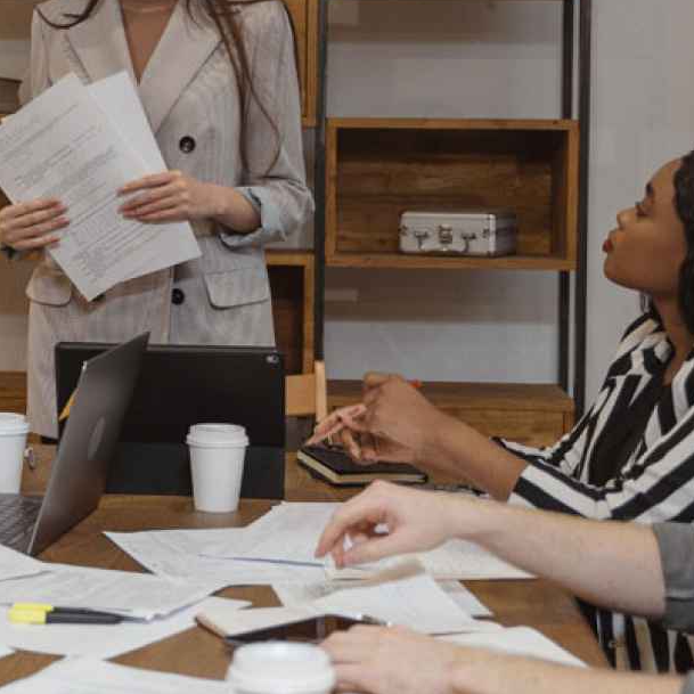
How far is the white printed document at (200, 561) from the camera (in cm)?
187.1
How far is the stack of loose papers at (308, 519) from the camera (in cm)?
192.1
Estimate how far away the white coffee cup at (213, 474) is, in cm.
214.6
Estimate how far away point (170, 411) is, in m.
2.28
